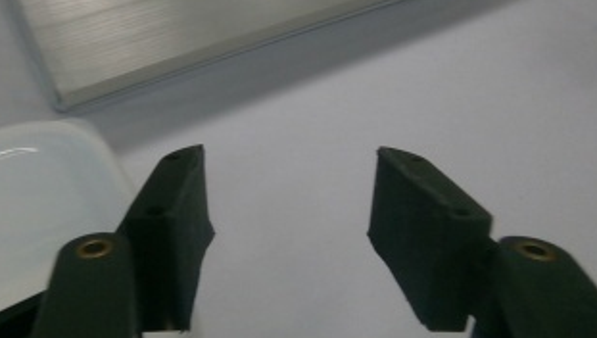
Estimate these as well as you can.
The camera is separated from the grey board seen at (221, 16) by 28 centimetres.
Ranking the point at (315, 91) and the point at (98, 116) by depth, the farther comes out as the point at (315, 91).
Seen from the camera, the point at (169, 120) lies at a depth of 23 centimetres.
